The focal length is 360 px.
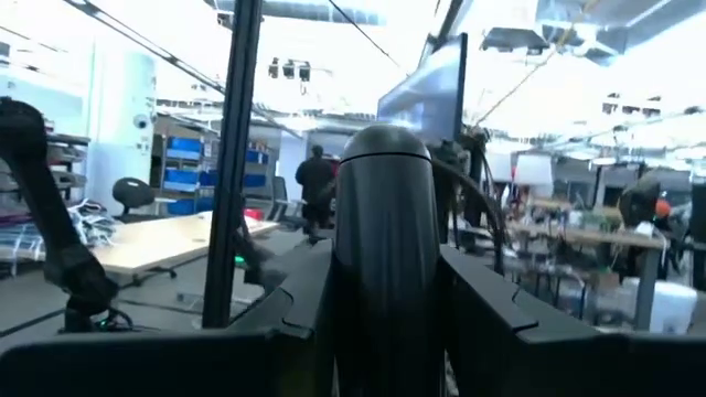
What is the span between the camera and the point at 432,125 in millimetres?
1068

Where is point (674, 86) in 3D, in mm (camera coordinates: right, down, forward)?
(3626, -1309, 4035)

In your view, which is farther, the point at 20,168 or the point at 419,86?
the point at 419,86

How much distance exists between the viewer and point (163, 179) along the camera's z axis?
4388mm

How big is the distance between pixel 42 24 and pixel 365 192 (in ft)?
16.789

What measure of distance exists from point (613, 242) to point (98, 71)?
4952mm

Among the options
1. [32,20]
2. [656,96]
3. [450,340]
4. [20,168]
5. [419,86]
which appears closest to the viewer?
[450,340]

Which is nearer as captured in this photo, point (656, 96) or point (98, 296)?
point (98, 296)

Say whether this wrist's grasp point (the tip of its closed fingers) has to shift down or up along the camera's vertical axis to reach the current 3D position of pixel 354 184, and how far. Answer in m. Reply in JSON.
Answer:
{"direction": "up", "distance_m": 0.023}

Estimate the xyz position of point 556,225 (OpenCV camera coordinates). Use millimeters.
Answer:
(1482, 184, 2640)

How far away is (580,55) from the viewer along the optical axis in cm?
397.7

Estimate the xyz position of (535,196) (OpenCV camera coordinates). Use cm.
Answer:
(133.6, -3.0, 266.6)

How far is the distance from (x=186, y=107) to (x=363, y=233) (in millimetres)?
5268

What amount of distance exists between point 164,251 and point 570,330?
2.058 meters

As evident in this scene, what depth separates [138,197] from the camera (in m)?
3.343

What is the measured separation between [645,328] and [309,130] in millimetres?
4109

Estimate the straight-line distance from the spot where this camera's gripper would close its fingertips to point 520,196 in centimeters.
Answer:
283.0

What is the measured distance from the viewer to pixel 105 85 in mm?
3735

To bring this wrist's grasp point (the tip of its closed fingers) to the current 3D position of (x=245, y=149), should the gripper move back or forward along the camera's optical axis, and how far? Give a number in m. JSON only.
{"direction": "forward", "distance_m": 0.476}

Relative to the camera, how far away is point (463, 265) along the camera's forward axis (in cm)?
8.8

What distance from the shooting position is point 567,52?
3923 mm

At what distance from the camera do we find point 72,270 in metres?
0.602

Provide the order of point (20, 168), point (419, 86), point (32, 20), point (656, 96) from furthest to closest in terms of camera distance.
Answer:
point (656, 96)
point (32, 20)
point (419, 86)
point (20, 168)

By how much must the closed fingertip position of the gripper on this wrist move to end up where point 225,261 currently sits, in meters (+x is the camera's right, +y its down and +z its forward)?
(-0.227, 0.082, 0.474)

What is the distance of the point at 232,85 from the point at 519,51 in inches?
167.50

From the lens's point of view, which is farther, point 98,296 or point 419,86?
point 419,86

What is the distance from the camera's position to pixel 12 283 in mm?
3007
